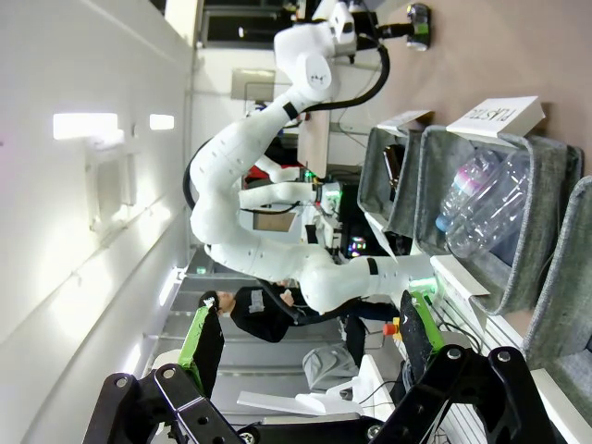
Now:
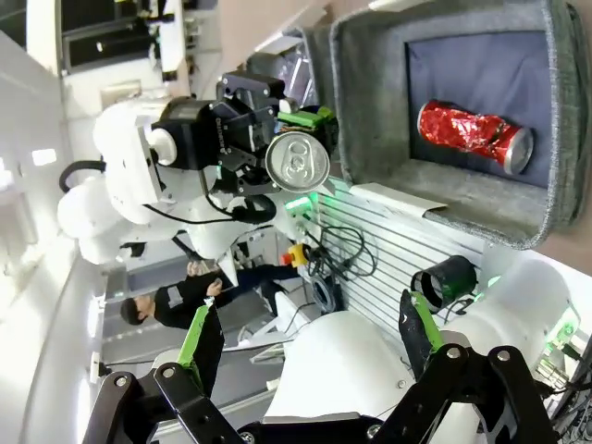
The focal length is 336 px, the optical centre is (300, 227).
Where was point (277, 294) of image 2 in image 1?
[366, 356]
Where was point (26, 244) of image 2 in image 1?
[121, 204]
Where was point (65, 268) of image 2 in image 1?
[154, 235]
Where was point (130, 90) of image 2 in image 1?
[264, 78]
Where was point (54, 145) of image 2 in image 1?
[174, 113]
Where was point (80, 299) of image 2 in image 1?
[161, 266]
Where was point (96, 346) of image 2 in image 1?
[162, 315]
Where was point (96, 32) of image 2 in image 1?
[239, 13]
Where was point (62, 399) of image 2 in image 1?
[109, 359]
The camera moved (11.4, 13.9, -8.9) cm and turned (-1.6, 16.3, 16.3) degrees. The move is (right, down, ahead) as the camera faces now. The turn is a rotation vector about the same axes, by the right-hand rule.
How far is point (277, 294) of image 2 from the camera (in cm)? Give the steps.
Same point in image 1: (366, 356)
Lens distortion: too large to triangulate
Depth ≈ 127.3 cm
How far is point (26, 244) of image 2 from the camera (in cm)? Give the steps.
Same point in image 1: (121, 204)
Lens distortion: too large to triangulate
Depth ≈ 242.8 cm
